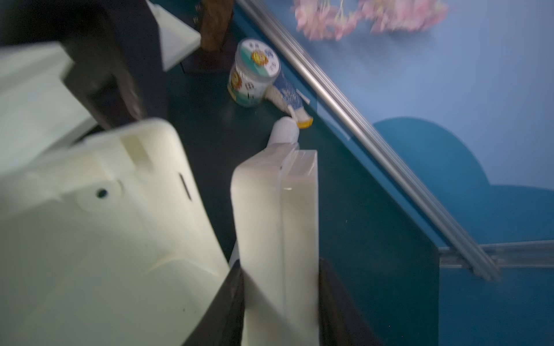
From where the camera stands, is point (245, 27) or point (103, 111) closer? Point (103, 111).
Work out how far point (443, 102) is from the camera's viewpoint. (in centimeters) 37.1cm.
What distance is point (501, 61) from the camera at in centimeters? 30.4cm.
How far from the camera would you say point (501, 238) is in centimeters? 43.2cm.
